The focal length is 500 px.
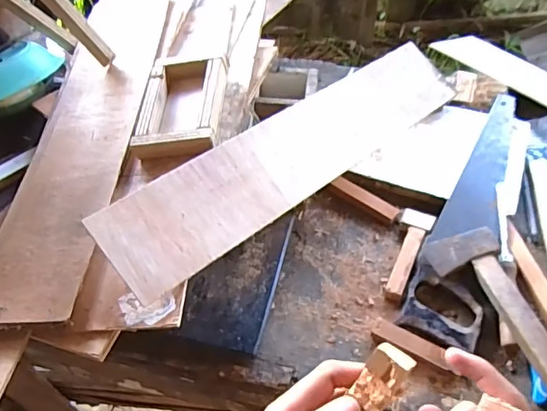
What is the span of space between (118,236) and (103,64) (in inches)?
14.47

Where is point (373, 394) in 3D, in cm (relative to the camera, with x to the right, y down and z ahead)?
(5.6, 10.6, 27.9)

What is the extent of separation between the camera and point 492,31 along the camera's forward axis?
8.137ft

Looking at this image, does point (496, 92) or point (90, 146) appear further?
point (496, 92)

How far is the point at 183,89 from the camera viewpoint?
2.489 ft

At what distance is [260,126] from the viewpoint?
25.70 inches

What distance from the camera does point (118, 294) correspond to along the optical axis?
532 millimetres

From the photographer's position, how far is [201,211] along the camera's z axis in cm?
56.7

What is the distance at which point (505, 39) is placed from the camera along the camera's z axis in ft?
7.597

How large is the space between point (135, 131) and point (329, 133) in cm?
26.6

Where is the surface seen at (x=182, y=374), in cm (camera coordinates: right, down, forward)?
(-10.5, 19.4, 57.0)

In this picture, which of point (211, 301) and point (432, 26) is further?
point (432, 26)

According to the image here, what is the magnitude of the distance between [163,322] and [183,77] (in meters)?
0.408

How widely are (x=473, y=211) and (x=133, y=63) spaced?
55.1 cm

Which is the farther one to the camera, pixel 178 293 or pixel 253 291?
pixel 253 291

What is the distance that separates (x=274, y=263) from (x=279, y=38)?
86.65 inches

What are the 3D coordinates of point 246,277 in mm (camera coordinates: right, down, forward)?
(-33, 89, 610)

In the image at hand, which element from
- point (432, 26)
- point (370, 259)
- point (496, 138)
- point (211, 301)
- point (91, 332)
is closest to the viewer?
point (91, 332)

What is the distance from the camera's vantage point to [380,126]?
0.751 metres

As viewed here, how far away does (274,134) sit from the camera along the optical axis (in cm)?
65.3

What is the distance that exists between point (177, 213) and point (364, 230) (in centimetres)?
26.6

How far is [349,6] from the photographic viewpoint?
242.9 centimetres

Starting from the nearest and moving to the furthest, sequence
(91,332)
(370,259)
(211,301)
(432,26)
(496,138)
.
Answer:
(91,332) < (211,301) < (370,259) < (496,138) < (432,26)
